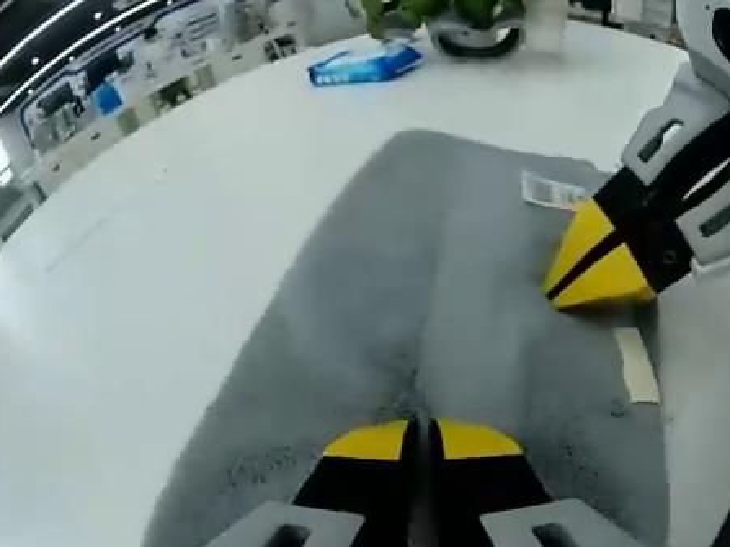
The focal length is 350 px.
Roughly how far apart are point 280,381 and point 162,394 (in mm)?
84

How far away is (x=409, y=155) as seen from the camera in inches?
9.89

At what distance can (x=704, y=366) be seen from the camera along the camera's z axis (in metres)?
0.102

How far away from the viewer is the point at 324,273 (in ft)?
0.597

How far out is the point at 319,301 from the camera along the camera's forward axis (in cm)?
16.9

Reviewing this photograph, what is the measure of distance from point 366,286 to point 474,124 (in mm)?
229

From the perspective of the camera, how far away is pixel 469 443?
0.087 meters

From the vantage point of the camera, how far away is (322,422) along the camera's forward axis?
0.424ft

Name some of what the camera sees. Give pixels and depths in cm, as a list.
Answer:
- white table (139,240): 29.2 cm
- grey towel (402,270): 17.6 cm

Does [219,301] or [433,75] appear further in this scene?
[433,75]

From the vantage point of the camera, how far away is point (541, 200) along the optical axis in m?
0.192

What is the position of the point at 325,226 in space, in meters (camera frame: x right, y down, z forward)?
(-0.024, -0.029, 0.209)

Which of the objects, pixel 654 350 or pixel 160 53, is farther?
pixel 160 53

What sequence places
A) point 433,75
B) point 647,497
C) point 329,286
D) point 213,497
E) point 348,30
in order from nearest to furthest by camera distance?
point 647,497, point 213,497, point 329,286, point 433,75, point 348,30

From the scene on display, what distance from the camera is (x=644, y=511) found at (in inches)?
2.83

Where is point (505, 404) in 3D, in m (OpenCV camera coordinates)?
(0.053, 0.051, 0.119)

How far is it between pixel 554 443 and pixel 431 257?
0.110 meters

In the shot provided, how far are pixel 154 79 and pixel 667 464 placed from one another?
143.90 inches
